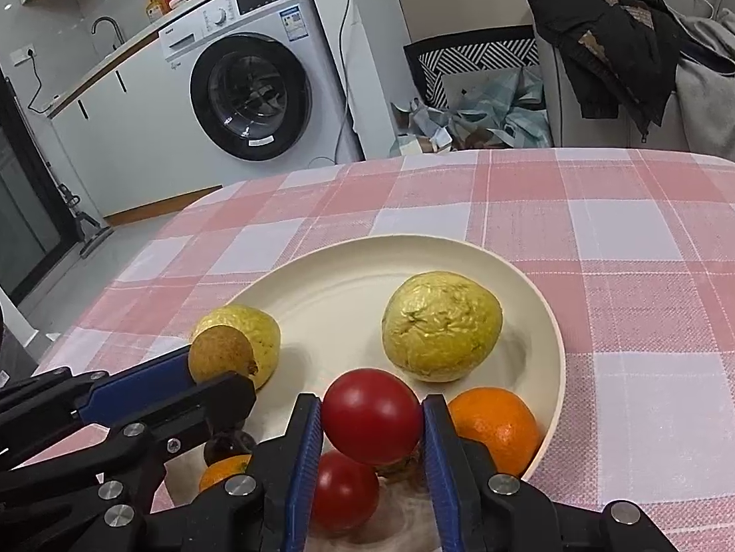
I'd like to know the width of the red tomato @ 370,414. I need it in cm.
Around 3.0 centimeters, I'd say.
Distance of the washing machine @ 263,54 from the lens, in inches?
Around 42.5 inches.
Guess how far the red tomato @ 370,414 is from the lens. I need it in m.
It's 0.110 meters away.
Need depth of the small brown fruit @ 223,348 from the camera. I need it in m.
Its depth is about 0.149 meters.
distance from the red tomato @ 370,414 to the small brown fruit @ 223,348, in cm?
Roughly 7.0 centimeters in a straight line.
